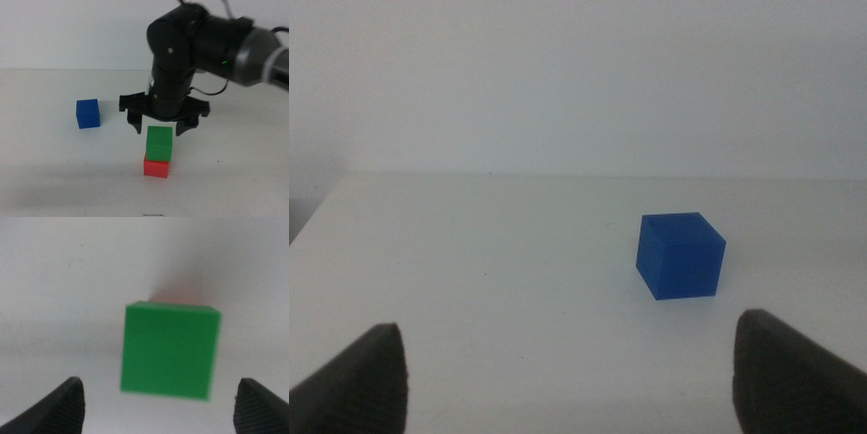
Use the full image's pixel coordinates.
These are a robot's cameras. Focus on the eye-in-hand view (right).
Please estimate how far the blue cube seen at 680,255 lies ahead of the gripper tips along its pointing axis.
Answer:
Roughly 0.284 meters.
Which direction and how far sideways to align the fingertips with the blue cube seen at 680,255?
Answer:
Right: 0.092 meters.
